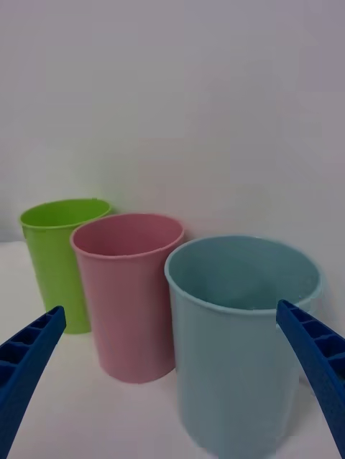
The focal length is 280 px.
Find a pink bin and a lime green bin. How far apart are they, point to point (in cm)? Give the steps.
Pink bin: at (126, 289), depth: about 35.9 cm
Lime green bin: at (47, 233), depth: about 44.1 cm
Offset in the image plane: about 15.4 cm
Depth offset = 44.1 - 35.9 = 8.2 cm
Straight-line distance = sqrt(offset in the image plane^2 + depth offset^2) = sqrt(15.4^2 + 8.2^2) = 17.4 cm
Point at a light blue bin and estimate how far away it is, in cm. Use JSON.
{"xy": [236, 381], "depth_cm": 27.6}
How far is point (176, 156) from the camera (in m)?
0.42
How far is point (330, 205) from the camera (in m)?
0.32
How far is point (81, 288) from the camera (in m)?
0.49
